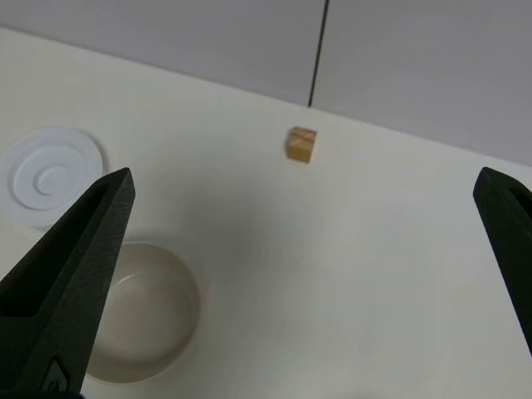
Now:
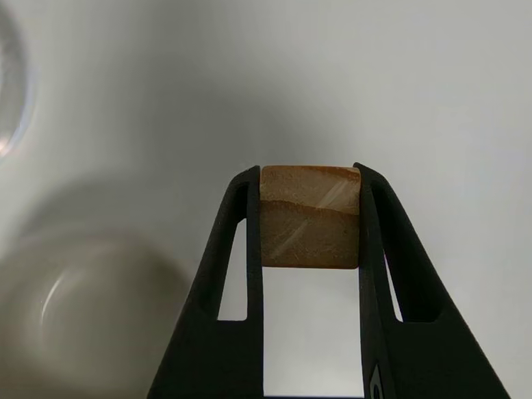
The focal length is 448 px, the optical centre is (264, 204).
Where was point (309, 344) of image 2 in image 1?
[261, 338]
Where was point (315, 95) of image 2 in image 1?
[270, 195]
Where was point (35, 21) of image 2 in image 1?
[117, 154]
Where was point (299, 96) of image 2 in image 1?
[261, 196]
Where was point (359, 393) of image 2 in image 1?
[292, 369]
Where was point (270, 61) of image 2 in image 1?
[245, 177]
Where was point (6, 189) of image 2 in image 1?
hidden
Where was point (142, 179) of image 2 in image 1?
[168, 238]
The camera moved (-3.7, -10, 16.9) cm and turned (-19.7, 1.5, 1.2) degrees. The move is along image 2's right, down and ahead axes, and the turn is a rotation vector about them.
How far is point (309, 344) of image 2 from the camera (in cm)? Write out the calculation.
In image 1: (261, 338)
Lens distortion: small
Corrected for the turn = (261, 338) rotated by (19.7, -1.5, -1.2) degrees = (251, 180)
Shift in y = 180 - 344 = -164 px
Pixels from centre = 180 - 204 = -24 px
Depth = (focal length * move down - pixels from centre * move ahead) / shift = (448 * (-10) - (-24) * 16.9) / (-164) = (-4480 - (-405.6)) / (-164) = -4074.4 / (-164) = 24.8 cm
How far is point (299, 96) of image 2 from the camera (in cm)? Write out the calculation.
In image 1: (261, 196)
Lens distortion: small
Corrected for the turn = (261, 196) rotated by (19.7, -1.5, -1.2) degrees = (247, 35)
Shift in y = 35 - 96 = -61 px
Pixels from centre = 35 - 204 = -169 px
Depth = (focal length * move down - pixels from centre * move ahead) / shift = (448 * (-10) - (-169) * 16.9) / (-61) = (-4480 - (-2856.1)) / (-61) = -1623.9 / (-61) = 26.6 cm
